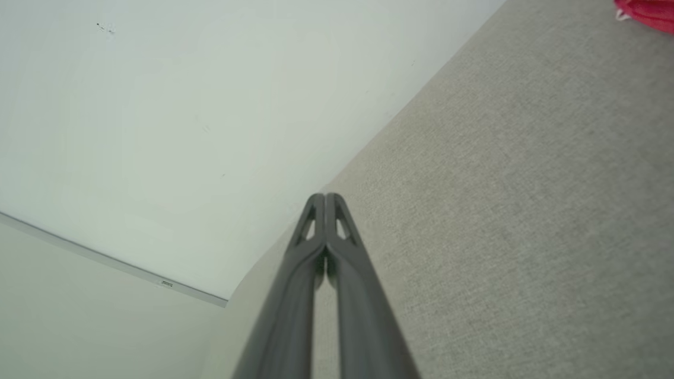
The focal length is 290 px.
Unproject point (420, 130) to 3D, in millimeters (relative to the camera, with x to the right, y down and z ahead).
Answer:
(98, -71, 346)

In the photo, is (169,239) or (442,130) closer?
(442,130)

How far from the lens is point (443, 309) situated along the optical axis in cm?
20.3

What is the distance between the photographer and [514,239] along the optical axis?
7.34 inches

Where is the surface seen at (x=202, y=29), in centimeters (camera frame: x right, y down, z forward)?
(-25.6, -30.5, 52.5)

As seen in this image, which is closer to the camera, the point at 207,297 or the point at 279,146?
the point at 279,146

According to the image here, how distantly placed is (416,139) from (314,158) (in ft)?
1.259

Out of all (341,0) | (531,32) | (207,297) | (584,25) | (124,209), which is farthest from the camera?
(207,297)

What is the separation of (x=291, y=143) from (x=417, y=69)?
1.019ft

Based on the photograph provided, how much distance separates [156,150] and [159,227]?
0.302 m

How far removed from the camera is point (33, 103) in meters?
0.622

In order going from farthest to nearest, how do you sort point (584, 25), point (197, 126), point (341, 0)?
point (197, 126) > point (341, 0) > point (584, 25)

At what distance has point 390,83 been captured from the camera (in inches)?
22.68

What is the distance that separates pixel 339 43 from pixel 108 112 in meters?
0.558

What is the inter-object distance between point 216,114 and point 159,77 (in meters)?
0.134

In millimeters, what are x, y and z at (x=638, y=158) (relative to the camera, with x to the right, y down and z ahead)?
(159, -16, 152)

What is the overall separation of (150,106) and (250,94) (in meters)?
0.239

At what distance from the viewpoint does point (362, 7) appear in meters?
0.496

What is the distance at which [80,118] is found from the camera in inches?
25.50

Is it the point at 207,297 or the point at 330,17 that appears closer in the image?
the point at 330,17

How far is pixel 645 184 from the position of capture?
0.145 metres

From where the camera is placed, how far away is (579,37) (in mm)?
219

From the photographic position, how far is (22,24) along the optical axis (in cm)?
51.5
